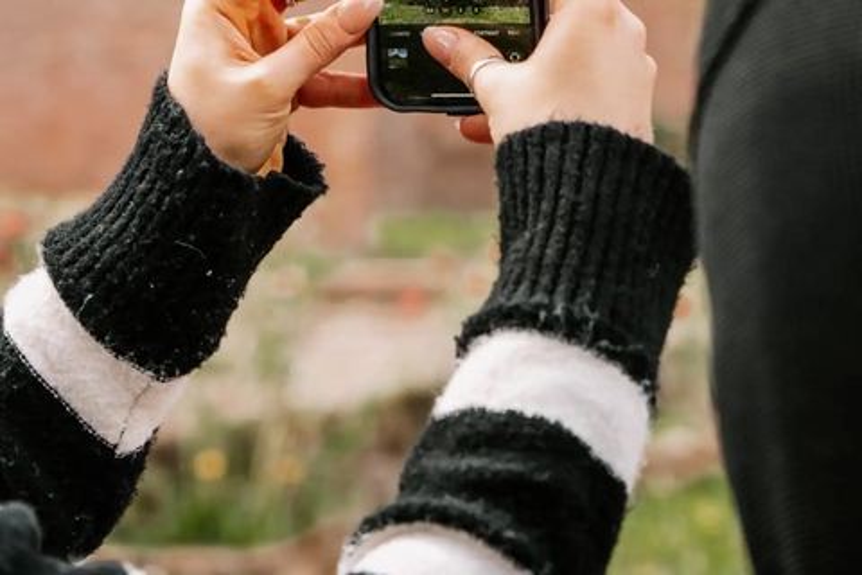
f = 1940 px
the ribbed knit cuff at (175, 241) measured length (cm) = 11.0
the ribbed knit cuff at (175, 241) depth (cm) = 76.5
